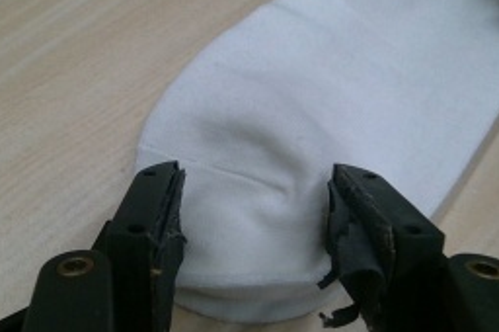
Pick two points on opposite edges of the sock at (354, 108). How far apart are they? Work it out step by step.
Physical size ≈ 8.8 cm
Opposite edges: (267, 3), (437, 208)
Apparent size = sqrt((437 - 267)^2 + (208 - 3)^2) = 266 px
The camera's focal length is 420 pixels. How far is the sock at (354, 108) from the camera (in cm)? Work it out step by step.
Depth = focal length * physical size / apparent size = 420 * 8.8 / 266 = 13.9 cm
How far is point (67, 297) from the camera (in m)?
0.06
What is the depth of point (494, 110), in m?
0.13
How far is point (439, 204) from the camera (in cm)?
12.2
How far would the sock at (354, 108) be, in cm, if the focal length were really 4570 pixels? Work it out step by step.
Depth = focal length * physical size / apparent size = 4570 * 8.8 / 266 = 151.2 cm
